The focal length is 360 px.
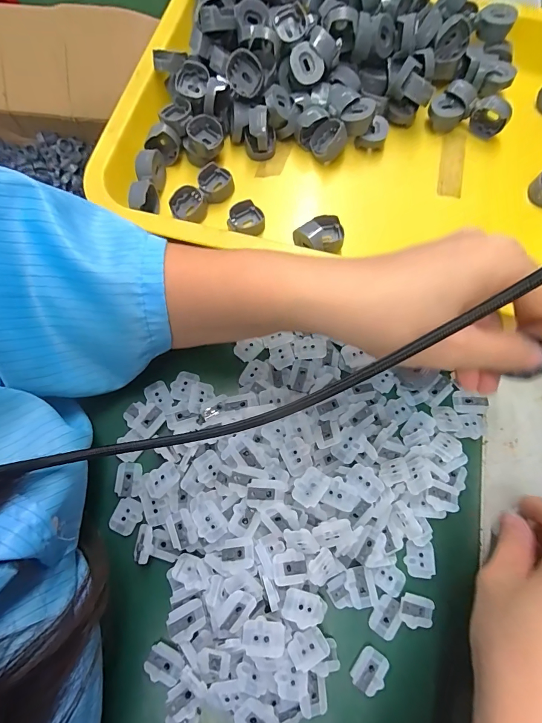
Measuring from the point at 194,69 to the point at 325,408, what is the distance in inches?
11.28

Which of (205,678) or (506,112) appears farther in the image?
(506,112)

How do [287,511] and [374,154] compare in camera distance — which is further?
[374,154]

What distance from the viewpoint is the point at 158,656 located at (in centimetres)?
19.1

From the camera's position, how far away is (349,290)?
0.169 metres

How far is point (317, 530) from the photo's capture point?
19.1 cm

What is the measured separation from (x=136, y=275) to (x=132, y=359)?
5.3 cm

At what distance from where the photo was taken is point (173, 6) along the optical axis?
0.343 m

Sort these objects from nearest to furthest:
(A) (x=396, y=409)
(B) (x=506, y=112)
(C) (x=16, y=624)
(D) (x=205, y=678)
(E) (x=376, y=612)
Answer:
(C) (x=16, y=624)
(D) (x=205, y=678)
(E) (x=376, y=612)
(A) (x=396, y=409)
(B) (x=506, y=112)

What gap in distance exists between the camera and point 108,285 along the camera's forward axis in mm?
191

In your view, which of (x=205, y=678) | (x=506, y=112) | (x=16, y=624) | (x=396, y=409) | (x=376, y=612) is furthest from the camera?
(x=506, y=112)

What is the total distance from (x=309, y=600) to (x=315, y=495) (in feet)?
0.181

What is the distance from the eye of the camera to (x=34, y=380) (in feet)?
0.643

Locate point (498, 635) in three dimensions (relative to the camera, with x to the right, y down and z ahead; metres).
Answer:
(0.097, 0.117, 0.145)

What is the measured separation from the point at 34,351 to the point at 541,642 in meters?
0.270

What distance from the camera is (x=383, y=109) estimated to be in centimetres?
32.9

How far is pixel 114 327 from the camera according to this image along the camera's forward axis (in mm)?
204

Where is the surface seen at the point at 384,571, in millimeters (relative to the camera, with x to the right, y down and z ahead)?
(68, 128, 208)

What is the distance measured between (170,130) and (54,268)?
174 millimetres

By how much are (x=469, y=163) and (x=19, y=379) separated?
1.206ft

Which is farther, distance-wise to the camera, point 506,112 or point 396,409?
point 506,112

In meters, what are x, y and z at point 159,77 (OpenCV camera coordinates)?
(-0.094, -0.236, 0.328)

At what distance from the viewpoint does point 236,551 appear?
0.184m
